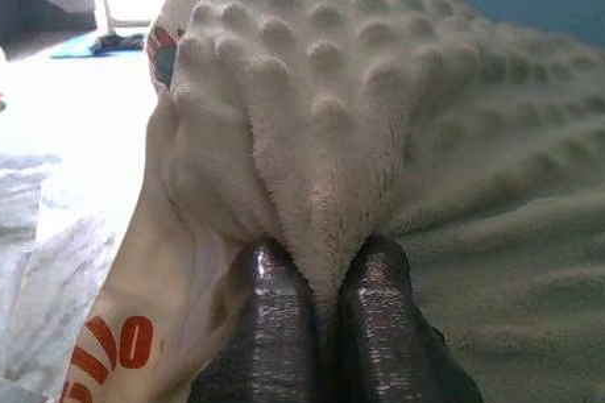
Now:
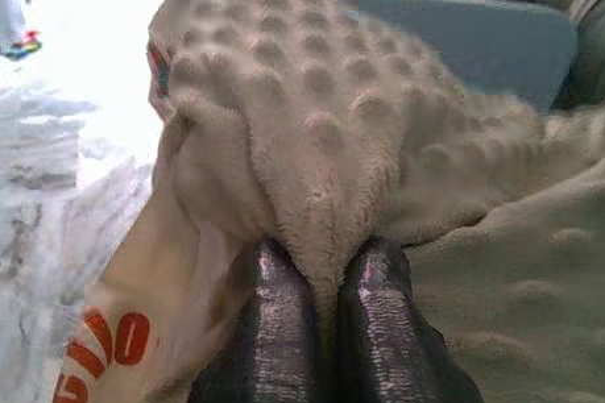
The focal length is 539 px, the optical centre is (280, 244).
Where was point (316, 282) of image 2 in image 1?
moved
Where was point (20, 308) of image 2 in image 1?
out of view
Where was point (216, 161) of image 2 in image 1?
moved
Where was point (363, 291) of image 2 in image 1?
moved
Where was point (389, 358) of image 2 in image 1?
on the gripper
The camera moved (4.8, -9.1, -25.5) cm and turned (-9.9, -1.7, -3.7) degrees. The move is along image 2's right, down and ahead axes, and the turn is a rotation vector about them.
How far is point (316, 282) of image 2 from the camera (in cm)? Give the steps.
In image 1: it moved, so can't triangulate
Estimated depth ≈ 8.2 cm
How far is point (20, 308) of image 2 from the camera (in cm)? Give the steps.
In image 1: out of view, so can't triangulate
Estimated depth ≈ 110.8 cm
